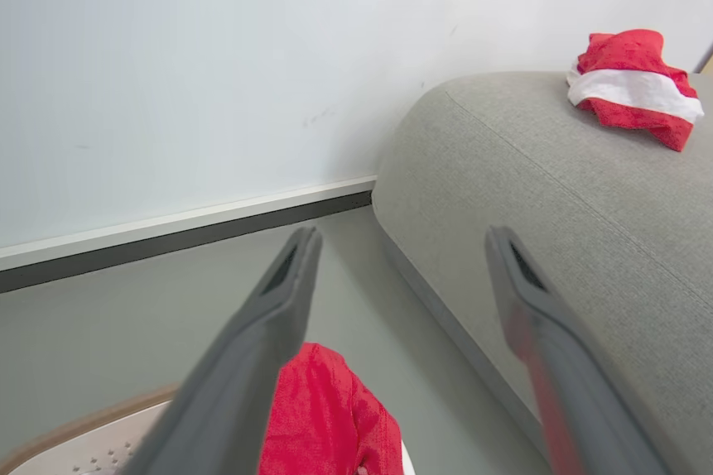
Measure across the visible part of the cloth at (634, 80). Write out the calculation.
Real size ≈ 14.5 cm
Edge pixels: (584, 52), (699, 117)
Apparent size = sqrt((699 - 584)^2 + (117 - 52)^2) = 132 px
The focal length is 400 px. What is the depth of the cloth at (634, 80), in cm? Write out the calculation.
Distance from the camera = focal length * real size / apparent size = 400 * 14.5 / 132 = 43.9 cm
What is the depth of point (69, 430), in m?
0.285
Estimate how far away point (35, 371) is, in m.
0.441
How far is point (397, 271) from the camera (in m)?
0.704
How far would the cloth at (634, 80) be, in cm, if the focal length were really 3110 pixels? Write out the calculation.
Distance from the camera = focal length * real size / apparent size = 3110 * 14.5 / 132 = 341.6 cm
